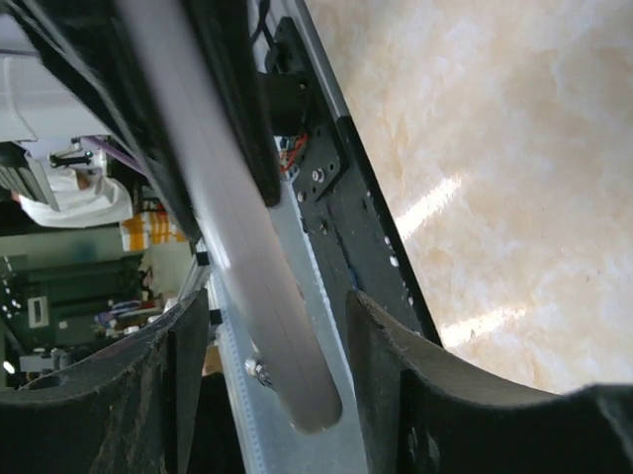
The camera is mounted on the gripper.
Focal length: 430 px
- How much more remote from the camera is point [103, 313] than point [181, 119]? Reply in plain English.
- That's about 4.288m.
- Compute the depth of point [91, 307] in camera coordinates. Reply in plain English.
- 4.697m.
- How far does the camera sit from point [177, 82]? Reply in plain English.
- 0.093m from the camera.
